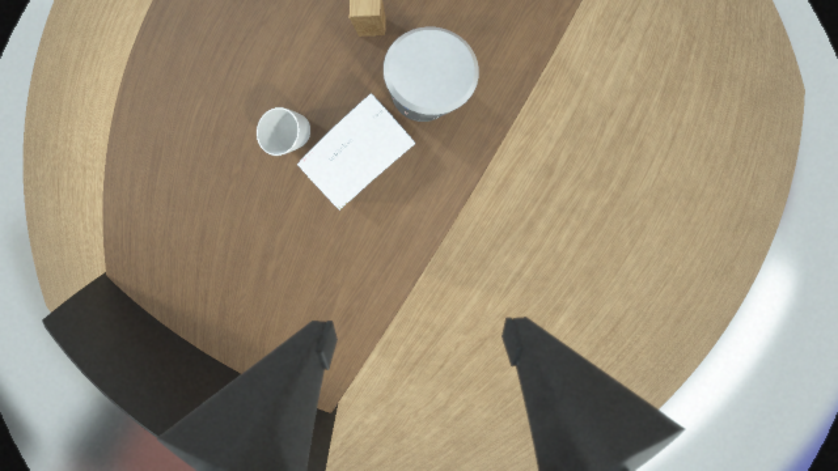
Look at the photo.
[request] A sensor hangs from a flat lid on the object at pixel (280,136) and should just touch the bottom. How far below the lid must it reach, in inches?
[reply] 1.6 inches.
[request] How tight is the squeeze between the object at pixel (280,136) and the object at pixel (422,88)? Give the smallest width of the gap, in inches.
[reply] 3.7 inches.
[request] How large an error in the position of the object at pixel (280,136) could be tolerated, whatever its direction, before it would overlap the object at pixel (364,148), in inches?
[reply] 0.6 inches.
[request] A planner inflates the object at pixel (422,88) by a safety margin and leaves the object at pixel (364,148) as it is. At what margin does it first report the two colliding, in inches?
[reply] 0.4 inches.
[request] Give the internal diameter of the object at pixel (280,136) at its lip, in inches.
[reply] 1.8 inches.
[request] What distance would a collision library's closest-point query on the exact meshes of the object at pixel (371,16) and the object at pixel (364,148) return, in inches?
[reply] 2.9 inches.
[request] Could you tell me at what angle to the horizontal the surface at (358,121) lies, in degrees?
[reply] 0 deg.
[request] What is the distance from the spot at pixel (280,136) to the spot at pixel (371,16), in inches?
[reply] 6.5 inches.
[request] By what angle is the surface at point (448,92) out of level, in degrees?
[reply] 0 deg.
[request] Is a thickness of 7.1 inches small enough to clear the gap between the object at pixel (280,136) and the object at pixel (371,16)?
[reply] No.
